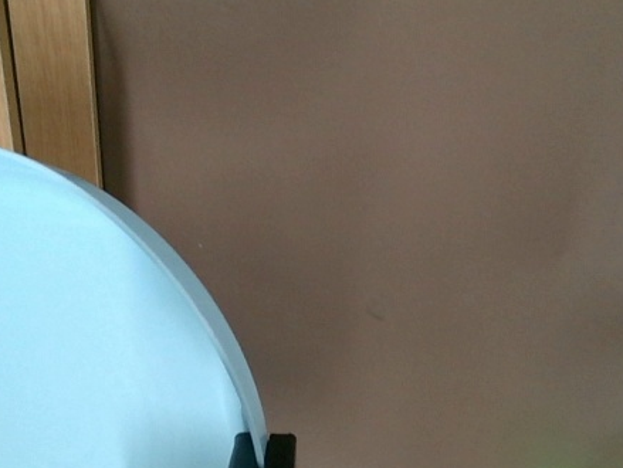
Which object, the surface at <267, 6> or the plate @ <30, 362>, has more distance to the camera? The surface at <267, 6>
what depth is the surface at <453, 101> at 18.2 inches
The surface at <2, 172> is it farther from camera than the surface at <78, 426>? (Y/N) N
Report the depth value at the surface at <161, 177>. 18.4 inches
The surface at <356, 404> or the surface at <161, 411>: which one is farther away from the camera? The surface at <356, 404>
